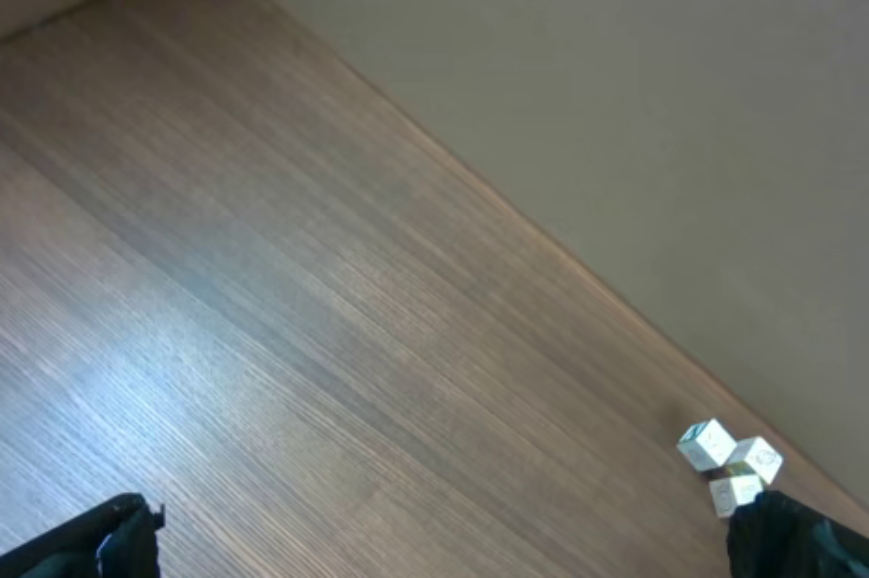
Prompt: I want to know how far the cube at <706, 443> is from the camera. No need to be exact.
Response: Approximately 50 cm.

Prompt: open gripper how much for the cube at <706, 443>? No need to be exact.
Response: Approximately 4 cm.

